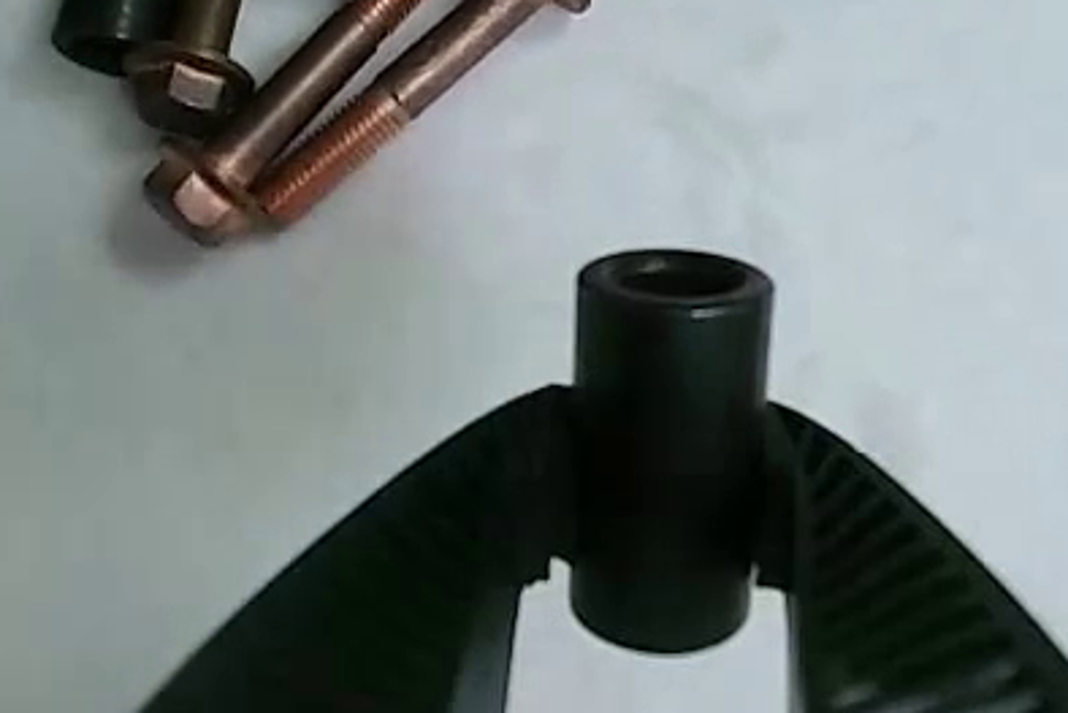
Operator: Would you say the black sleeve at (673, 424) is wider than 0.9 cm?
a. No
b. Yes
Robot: b. Yes
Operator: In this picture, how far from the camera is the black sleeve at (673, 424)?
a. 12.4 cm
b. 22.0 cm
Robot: a. 12.4 cm
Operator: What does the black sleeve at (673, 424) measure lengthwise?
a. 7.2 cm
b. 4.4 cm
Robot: b. 4.4 cm
